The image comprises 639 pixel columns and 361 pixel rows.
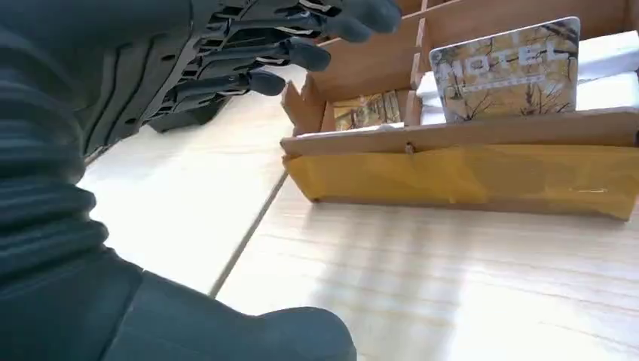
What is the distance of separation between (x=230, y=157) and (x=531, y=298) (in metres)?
0.358

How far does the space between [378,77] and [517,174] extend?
0.123m

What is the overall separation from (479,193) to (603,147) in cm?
6.5

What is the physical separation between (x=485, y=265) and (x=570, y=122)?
0.084 m

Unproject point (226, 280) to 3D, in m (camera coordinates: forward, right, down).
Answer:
(0.264, -0.075, 0.079)

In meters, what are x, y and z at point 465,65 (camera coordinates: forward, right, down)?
(0.144, 0.065, -0.052)

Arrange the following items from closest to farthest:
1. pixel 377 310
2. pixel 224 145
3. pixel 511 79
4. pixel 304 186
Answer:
pixel 511 79
pixel 377 310
pixel 304 186
pixel 224 145

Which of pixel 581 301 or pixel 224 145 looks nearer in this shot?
pixel 581 301

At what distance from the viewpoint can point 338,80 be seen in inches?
10.42

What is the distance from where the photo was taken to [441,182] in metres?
0.201

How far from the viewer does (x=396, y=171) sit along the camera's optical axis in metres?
0.208

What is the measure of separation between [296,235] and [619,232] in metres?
0.199

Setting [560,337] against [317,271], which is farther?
[317,271]

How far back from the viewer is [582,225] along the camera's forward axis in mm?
173

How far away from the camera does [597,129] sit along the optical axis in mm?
139

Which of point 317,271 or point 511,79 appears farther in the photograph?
point 317,271

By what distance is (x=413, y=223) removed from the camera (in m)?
0.224

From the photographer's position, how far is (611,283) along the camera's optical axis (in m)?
0.149

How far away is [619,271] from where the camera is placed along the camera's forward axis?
0.495ft

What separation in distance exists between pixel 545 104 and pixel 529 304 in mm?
94

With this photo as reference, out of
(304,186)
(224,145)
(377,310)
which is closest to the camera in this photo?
(377,310)

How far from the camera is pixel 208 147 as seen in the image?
490 millimetres

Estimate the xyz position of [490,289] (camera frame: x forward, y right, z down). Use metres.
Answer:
(0.170, 0.090, 0.056)
